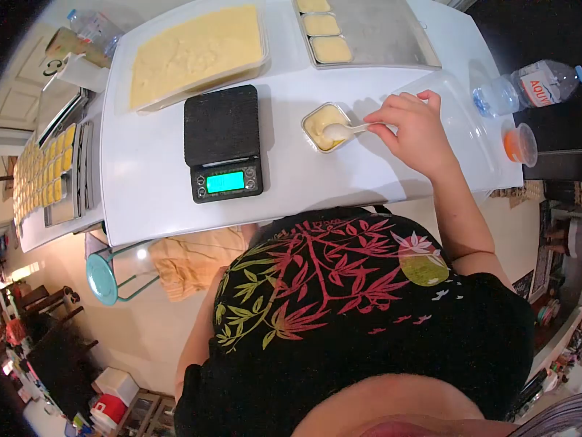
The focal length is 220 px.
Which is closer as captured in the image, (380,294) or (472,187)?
(380,294)

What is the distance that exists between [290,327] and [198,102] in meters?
0.371

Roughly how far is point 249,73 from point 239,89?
0.108ft

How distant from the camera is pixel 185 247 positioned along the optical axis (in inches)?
48.35

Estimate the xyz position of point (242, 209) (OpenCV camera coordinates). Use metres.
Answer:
(-0.086, -0.017, 0.390)

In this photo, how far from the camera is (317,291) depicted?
20.0 centimetres

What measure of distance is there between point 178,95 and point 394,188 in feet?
1.386

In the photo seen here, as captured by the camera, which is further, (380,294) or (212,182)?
(212,182)

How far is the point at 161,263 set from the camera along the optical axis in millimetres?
1256

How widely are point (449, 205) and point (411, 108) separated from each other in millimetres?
135

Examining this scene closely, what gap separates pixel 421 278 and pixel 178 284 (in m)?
1.397

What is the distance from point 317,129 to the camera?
0.339m

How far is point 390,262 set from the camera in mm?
200

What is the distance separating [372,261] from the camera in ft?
0.673

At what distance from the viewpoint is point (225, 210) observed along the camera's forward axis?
387 millimetres

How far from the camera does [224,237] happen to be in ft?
3.922

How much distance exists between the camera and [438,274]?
0.182 metres

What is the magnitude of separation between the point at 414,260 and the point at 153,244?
4.693 ft

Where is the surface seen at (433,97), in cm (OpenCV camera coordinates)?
(18.0, -16.1, 21.6)

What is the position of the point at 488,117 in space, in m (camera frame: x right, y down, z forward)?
(0.477, -0.261, 0.344)
